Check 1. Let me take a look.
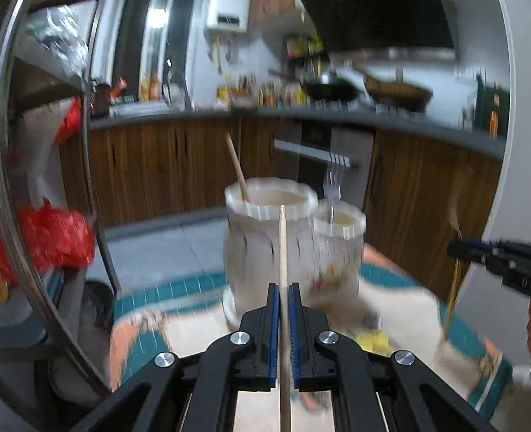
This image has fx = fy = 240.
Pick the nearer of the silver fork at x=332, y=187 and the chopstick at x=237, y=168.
The chopstick.
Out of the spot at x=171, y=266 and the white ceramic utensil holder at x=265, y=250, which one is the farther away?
The spot at x=171, y=266.
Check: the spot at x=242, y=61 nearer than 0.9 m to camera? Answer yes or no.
No.
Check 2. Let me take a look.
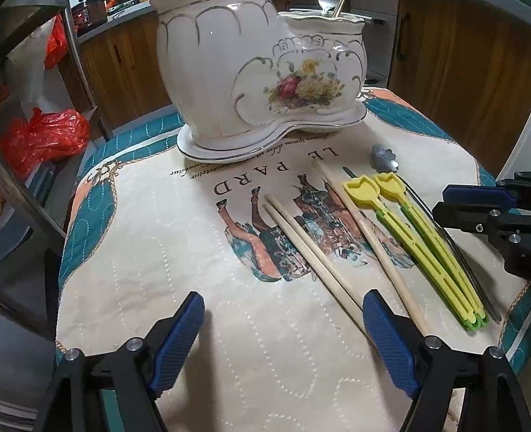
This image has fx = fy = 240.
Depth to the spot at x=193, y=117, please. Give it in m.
0.16 m.
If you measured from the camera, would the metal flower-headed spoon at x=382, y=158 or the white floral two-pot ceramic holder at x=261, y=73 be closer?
The white floral two-pot ceramic holder.
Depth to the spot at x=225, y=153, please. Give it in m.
0.18 m.
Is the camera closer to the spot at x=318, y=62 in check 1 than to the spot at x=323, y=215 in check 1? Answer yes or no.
No.
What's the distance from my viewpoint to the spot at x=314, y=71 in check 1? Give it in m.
1.53 m.
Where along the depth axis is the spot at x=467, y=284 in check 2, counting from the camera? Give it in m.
0.11 m.
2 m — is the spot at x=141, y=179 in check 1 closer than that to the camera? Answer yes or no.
Yes.
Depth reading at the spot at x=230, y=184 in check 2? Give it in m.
0.19 m.
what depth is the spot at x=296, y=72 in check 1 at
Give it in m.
1.73 m.
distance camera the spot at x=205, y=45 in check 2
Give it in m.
0.11 m.
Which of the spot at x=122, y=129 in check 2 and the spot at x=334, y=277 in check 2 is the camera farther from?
The spot at x=122, y=129 in check 2.
